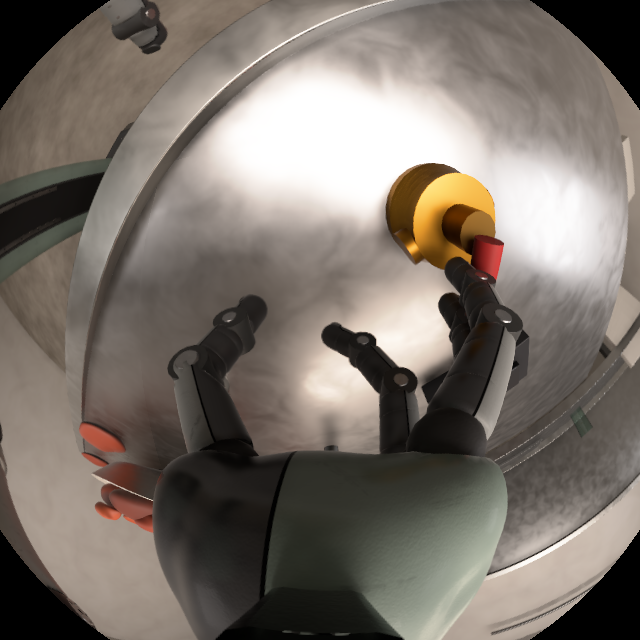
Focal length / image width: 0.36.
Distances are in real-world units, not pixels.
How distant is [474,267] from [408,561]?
12.9cm

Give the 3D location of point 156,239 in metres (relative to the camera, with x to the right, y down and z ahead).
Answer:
(-0.137, -0.068, 0.151)

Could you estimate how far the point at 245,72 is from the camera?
7.5 cm

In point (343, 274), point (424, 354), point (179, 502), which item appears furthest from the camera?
point (424, 354)

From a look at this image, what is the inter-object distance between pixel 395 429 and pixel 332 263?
0.429ft

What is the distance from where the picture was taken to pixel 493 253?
3.61 inches

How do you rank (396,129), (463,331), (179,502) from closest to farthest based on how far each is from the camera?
(179,502) → (463,331) → (396,129)

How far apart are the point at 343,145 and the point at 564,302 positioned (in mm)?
382

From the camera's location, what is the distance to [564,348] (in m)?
0.28

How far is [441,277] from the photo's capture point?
186 millimetres

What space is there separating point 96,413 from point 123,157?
597 mm

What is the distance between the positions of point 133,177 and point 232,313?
131 mm

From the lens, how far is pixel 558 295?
202mm

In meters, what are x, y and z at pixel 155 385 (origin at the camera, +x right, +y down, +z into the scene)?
(-0.235, 0.094, 0.262)

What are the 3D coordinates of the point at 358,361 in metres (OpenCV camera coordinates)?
(0.021, 0.023, 0.123)

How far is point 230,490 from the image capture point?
0.03 m

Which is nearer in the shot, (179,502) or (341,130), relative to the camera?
(179,502)

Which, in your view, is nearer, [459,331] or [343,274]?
[459,331]

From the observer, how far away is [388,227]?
6.24 inches

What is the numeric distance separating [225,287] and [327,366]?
0.13 metres

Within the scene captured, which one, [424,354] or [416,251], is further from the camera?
[424,354]

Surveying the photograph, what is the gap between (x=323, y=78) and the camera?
0.09 metres

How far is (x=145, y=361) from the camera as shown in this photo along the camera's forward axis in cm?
23.4
